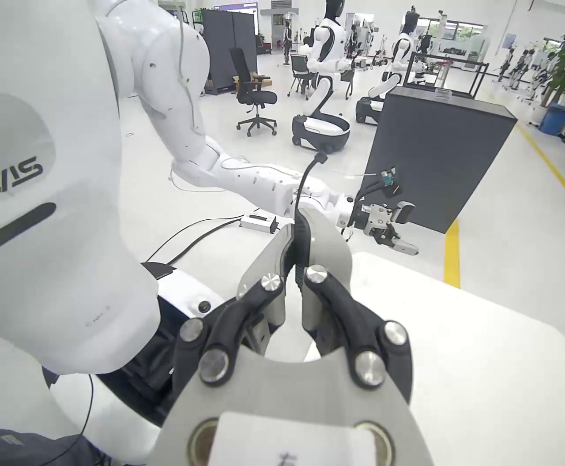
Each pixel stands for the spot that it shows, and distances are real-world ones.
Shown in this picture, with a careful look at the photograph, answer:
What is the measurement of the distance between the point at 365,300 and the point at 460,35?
6210mm

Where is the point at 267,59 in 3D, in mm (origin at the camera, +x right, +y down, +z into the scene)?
(-584, -4083, 5213)

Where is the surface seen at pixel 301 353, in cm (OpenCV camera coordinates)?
(5.6, 68.3, 109.9)

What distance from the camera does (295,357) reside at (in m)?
1.082

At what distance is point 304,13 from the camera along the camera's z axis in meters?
4.463

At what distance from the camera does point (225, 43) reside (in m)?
3.926

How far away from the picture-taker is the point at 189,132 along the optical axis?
40.3 centimetres

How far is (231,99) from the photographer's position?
435.6 cm

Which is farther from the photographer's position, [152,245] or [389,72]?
[389,72]

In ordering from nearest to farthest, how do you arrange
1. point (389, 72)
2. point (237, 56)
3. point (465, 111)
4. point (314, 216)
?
1. point (314, 216)
2. point (465, 111)
3. point (237, 56)
4. point (389, 72)

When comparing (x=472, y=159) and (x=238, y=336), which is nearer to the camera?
(x=238, y=336)

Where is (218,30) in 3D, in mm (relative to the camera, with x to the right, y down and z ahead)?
(-1346, -3553, 3733)

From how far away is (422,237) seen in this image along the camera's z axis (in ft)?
5.589

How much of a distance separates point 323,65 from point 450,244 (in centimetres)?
184.2

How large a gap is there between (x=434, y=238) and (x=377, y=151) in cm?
83.9

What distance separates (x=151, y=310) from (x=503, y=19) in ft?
22.018

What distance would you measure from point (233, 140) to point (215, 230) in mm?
1722

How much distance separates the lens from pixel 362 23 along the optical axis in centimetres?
403.5

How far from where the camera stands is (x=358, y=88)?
14.015 feet

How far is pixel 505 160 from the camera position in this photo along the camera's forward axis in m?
2.787

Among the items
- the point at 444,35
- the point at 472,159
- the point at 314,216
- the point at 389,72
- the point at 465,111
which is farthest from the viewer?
the point at 444,35

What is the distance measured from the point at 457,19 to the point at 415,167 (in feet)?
16.474

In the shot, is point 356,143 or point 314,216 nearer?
point 314,216
